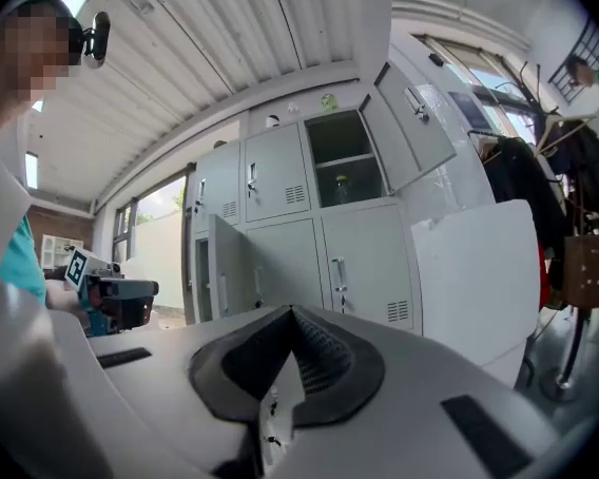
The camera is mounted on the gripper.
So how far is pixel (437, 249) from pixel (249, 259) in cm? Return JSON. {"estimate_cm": 62}
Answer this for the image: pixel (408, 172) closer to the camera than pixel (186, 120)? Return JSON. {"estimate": true}
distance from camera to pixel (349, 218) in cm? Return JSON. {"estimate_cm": 52}
